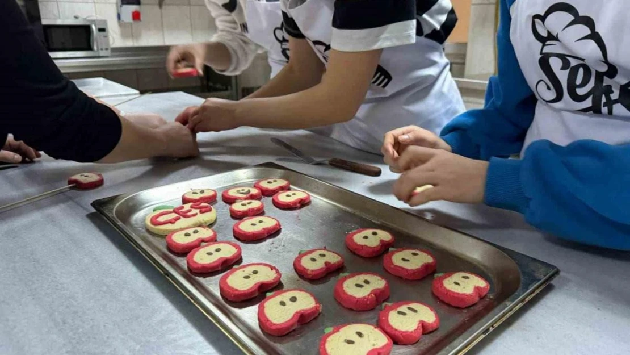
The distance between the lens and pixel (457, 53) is 3.72 metres.
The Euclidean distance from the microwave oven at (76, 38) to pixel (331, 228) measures 3.37 metres.
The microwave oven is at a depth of 4.20 metres.
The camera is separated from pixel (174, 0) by 4.90 metres.
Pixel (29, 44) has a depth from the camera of 1.45 metres.
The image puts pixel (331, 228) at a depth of 1.42 metres.
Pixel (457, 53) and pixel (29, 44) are 2.75 metres apart.
